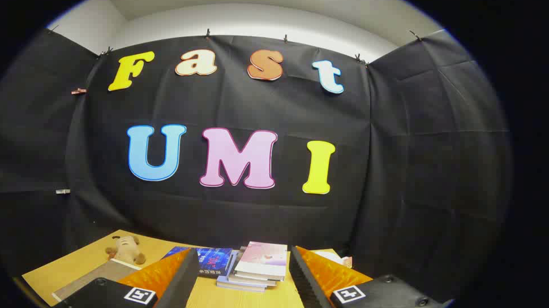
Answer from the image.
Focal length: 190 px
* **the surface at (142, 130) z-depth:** 80.5 centimetres
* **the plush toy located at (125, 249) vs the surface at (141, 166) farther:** the surface at (141, 166)
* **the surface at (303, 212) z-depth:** 91.0 centimetres
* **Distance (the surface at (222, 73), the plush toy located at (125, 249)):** 105.9 centimetres
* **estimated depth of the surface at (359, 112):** 101.0 centimetres
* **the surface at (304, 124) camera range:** 94.7 centimetres
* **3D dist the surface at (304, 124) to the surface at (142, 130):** 85.5 centimetres
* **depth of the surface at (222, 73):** 89.1 centimetres
